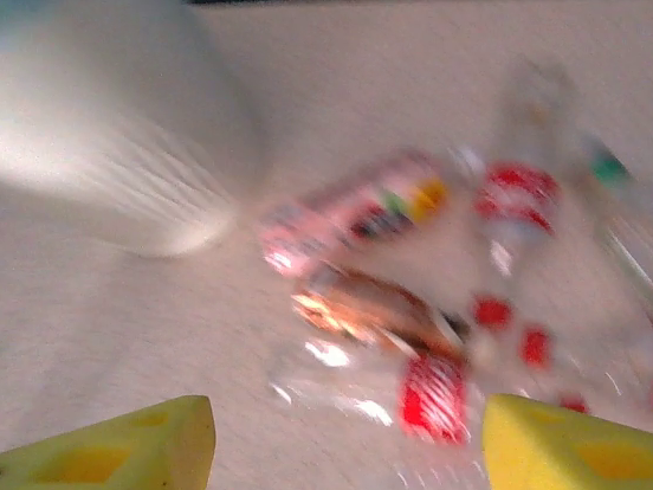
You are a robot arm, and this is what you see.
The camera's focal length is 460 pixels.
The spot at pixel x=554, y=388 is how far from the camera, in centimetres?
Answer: 35.8 centimetres.
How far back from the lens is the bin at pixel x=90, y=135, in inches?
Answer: 12.6 inches.
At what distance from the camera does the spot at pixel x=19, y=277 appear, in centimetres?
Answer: 57.7 centimetres.
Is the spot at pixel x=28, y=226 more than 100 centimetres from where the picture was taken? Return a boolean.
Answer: False
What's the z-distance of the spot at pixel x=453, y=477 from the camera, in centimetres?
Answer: 35.7 centimetres.
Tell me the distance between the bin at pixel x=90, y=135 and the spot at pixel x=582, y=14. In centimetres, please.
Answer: 48.4 centimetres.
